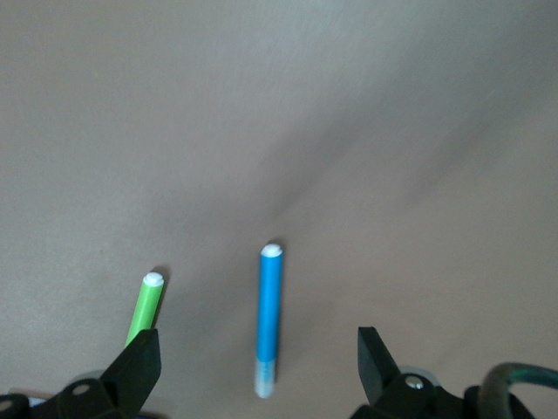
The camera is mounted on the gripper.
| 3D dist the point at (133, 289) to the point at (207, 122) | 14 cm. |
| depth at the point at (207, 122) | 23 cm. |
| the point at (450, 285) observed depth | 28 cm. |
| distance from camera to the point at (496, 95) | 24 cm. |
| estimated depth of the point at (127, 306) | 26 cm. |
